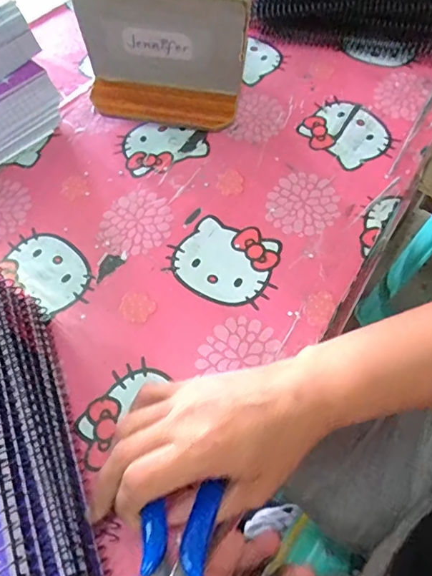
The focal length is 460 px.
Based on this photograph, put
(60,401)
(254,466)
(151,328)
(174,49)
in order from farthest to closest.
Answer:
(174,49) → (151,328) → (60,401) → (254,466)

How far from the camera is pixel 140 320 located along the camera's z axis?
357mm

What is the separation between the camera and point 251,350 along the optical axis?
344mm

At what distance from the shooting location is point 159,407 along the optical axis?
27.5cm

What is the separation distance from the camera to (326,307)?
35.3 cm

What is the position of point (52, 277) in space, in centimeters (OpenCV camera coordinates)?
(-13.3, -0.9, 37.9)

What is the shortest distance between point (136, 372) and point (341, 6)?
43.6cm

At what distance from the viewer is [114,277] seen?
375 millimetres

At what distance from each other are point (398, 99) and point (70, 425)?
415 mm

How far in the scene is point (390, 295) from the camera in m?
1.048

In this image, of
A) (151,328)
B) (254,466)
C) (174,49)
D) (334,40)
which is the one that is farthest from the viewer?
(334,40)

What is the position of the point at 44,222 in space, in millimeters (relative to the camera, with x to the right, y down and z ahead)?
(-151, -58, 405)

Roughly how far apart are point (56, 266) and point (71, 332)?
0.062 metres

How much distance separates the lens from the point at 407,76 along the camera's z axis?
18.31 inches

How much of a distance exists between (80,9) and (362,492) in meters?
0.476

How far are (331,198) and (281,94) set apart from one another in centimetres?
13.9

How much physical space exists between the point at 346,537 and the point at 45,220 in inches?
15.40

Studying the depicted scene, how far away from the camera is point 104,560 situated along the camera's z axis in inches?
11.24

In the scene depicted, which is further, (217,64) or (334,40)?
(334,40)

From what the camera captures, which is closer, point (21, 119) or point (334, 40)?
point (21, 119)

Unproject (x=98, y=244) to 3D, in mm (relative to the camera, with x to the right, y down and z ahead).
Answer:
(-100, -37, 392)

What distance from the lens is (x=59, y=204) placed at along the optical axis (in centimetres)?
41.3

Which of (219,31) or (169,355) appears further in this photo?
(219,31)
